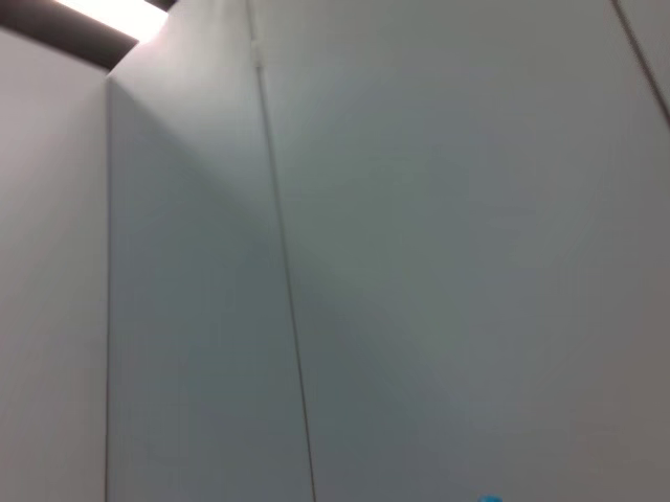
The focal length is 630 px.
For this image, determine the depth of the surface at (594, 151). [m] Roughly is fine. 0.50m.
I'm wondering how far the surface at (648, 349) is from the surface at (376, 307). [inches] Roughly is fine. 10in.
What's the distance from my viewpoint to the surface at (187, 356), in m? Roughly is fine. 0.81m.
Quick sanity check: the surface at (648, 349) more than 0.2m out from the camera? Yes.
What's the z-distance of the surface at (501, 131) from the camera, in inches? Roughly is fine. 22in.
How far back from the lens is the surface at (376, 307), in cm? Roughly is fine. 61cm.
